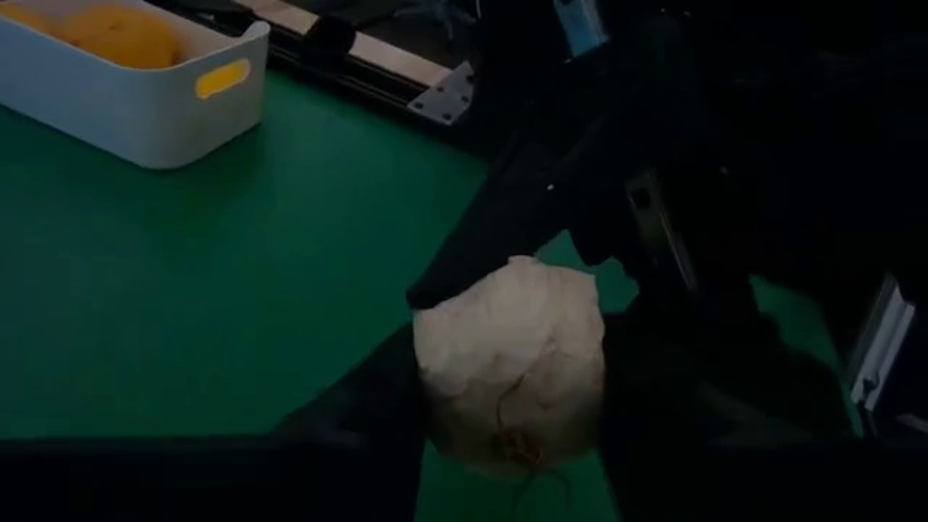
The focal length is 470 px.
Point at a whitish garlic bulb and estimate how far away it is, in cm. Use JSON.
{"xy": [511, 338], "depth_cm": 8.4}
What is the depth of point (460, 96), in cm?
49.7
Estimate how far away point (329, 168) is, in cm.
40.4
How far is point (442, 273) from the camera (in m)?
0.10
